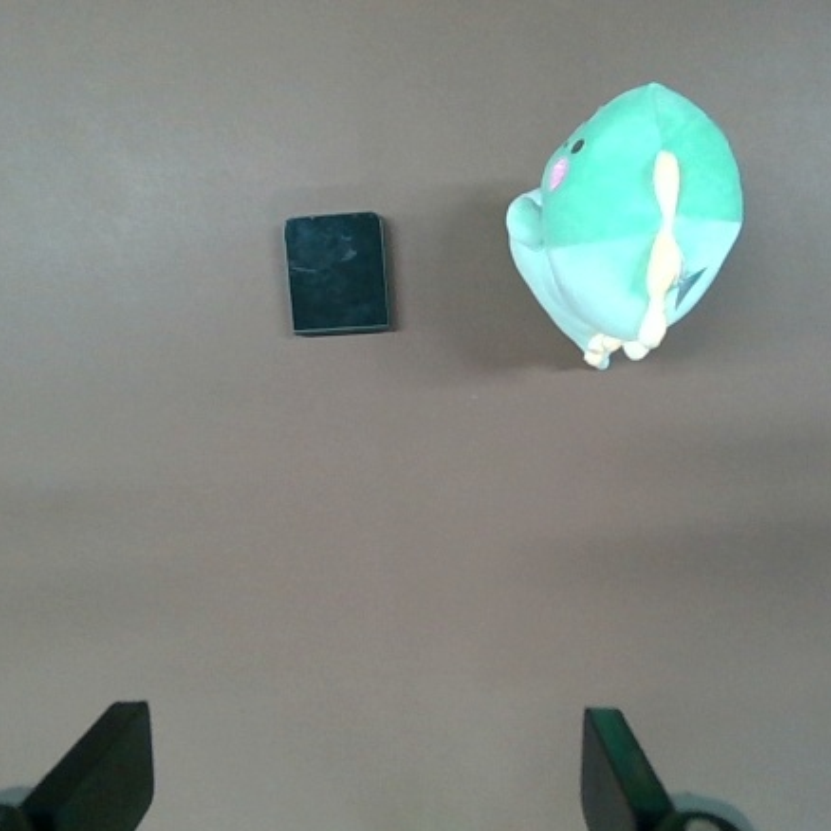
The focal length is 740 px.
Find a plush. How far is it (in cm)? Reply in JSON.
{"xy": [630, 209], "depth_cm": 35.8}
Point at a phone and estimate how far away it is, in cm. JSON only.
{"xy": [338, 270], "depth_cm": 53.6}
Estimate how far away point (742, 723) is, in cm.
61.1
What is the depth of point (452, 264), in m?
0.54
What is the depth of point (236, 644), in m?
0.62
